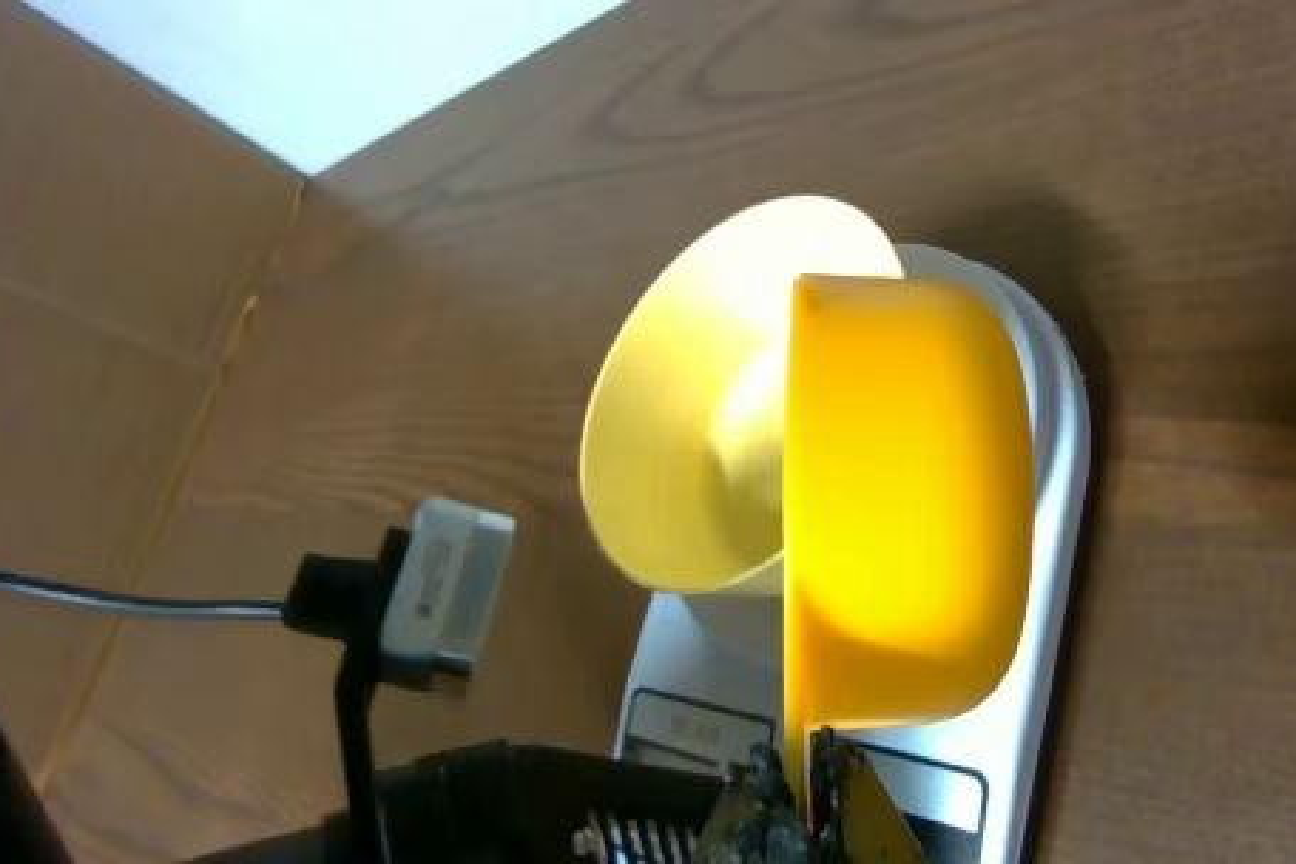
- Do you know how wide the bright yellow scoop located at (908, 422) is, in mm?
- Just about 28 millimetres.
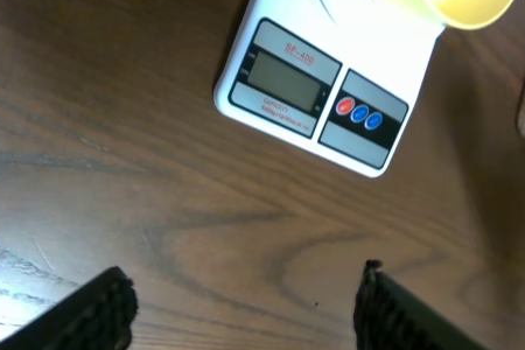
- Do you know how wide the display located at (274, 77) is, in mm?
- Just about 20 millimetres.
